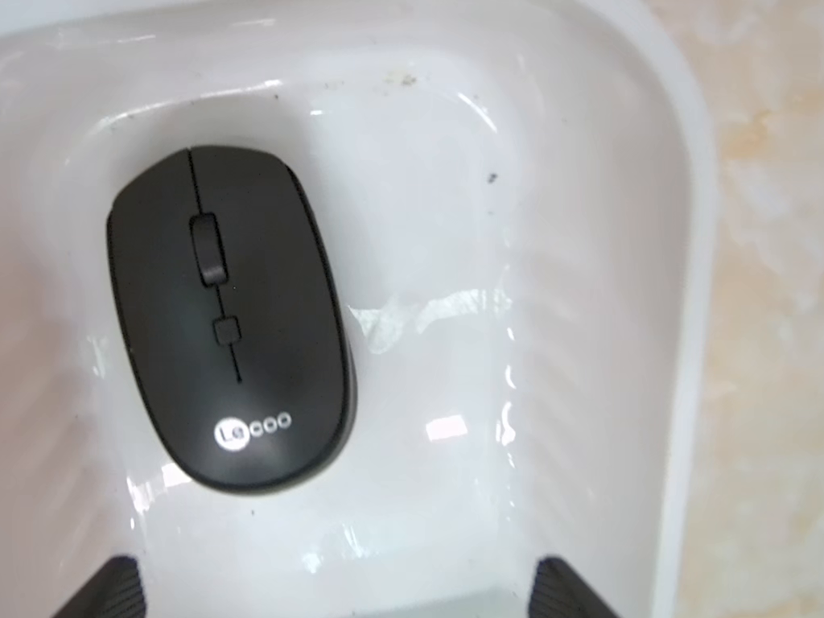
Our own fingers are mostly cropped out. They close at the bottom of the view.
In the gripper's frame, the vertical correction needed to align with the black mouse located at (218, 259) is 35 millimeters up.
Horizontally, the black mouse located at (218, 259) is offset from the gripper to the left.
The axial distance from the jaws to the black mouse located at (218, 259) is 60 millimeters.
